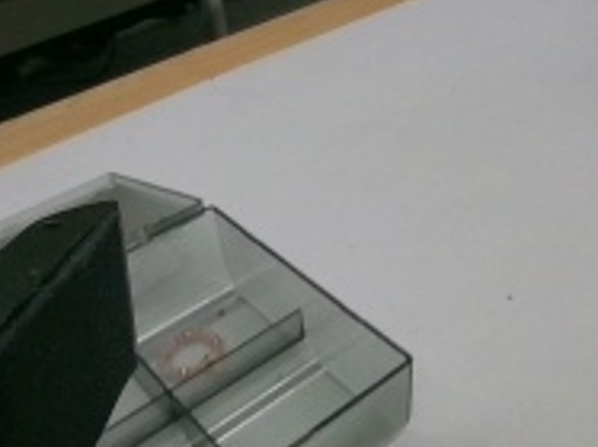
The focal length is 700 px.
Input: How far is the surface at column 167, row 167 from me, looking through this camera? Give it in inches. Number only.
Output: 16.7
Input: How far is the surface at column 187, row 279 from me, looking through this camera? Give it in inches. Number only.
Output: 12.2
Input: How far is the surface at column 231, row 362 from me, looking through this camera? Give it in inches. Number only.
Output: 10.6
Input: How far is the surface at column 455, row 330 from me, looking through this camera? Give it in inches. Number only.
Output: 11.5
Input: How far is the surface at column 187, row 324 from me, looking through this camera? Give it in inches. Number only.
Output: 12.1
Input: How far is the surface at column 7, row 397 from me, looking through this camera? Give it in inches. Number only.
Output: 2.8
